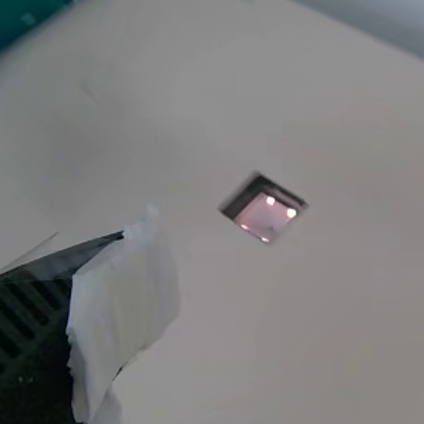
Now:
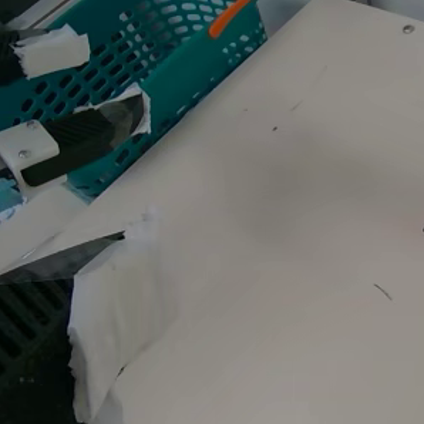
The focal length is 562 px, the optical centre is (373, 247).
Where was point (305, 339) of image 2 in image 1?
hidden
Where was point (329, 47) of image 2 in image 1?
[160, 5]
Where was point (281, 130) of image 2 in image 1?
[91, 91]
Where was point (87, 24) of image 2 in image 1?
out of view
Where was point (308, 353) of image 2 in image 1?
hidden
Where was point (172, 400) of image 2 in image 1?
out of view
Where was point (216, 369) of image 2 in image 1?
out of view
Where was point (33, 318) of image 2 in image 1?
on the gripper
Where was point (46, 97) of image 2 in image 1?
out of view
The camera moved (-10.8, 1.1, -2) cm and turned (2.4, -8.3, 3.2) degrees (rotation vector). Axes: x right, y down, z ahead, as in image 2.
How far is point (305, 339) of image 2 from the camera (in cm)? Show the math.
Match in image 1: hidden, so can't triangulate
Estimated depth ~ 49.7 cm
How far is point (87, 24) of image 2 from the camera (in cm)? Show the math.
Match in image 1: out of view, so can't triangulate
Estimated depth ~ 79.6 cm
